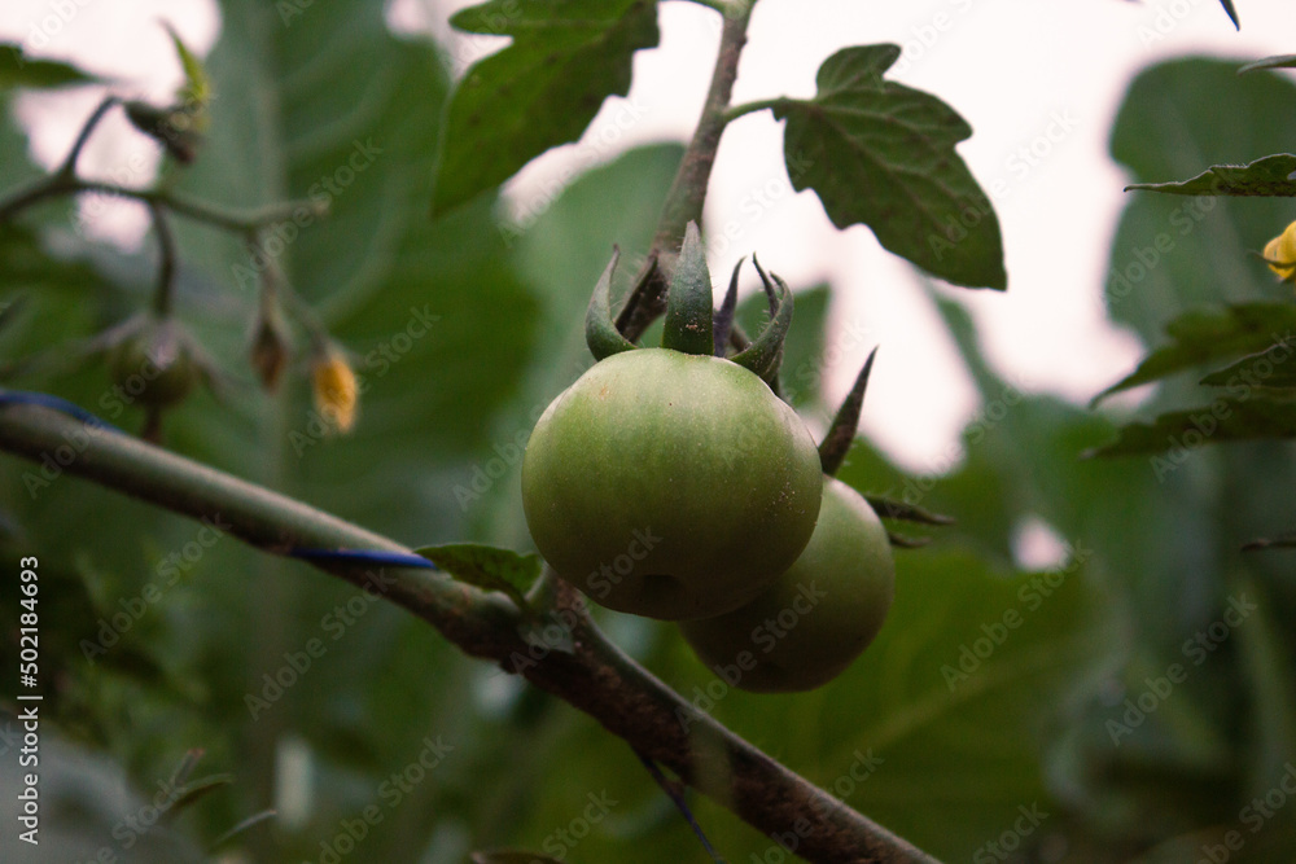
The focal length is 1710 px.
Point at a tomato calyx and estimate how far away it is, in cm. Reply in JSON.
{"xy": [696, 314], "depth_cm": 27.9}
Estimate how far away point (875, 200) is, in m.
0.335
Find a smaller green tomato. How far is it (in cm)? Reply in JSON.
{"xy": [808, 606], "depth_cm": 30.5}
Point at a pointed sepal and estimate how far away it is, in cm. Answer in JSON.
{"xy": [845, 422], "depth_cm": 31.0}
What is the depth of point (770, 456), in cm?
27.2
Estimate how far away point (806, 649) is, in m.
0.308
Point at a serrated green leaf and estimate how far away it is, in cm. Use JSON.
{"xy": [892, 166], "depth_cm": 33.1}
